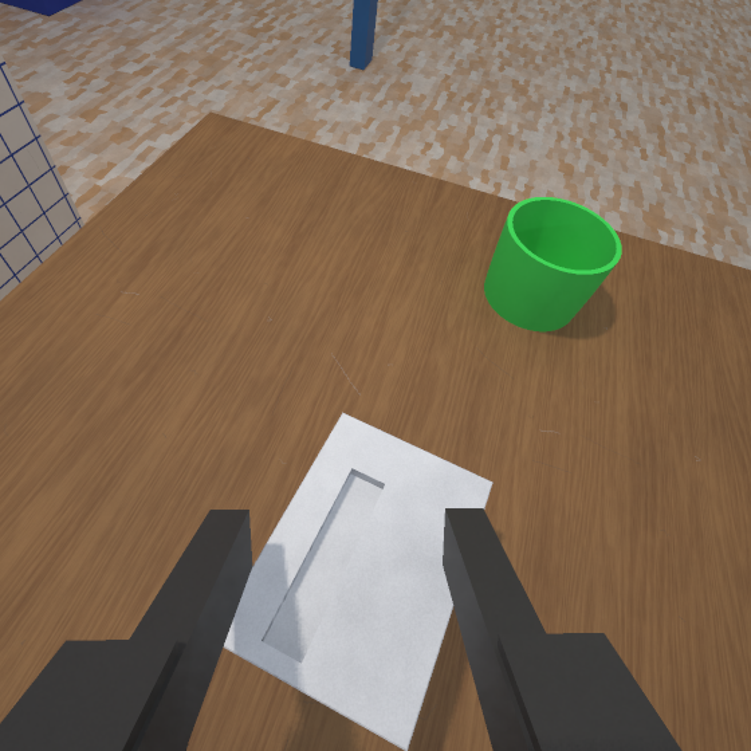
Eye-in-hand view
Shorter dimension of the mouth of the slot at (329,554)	0.016 metres
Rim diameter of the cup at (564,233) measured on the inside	0.069 metres
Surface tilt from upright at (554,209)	1°
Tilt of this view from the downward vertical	35°
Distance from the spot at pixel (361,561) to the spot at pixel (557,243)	0.279 metres
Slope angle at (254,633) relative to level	1°
